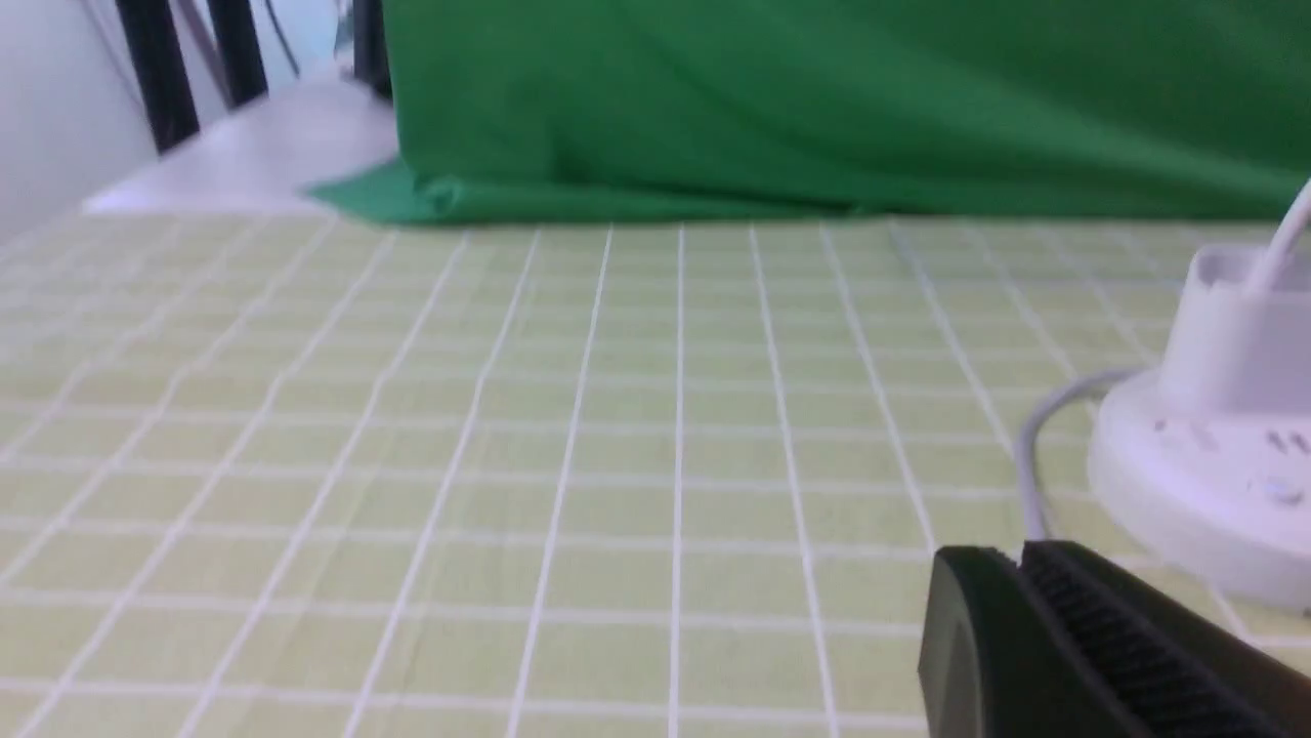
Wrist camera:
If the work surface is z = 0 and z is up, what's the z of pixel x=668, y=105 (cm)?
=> 7.2 centimetres
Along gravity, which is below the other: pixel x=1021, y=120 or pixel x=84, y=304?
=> pixel x=84, y=304
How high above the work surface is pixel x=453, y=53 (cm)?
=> 10.2 centimetres
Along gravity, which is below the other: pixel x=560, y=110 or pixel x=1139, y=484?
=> pixel x=1139, y=484
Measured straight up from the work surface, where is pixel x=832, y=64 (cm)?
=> 10.1 centimetres
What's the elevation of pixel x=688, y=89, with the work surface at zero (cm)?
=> 8.2 centimetres
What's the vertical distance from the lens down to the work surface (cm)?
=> 23.2 centimetres
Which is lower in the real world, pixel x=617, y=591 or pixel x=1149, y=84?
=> pixel x=617, y=591
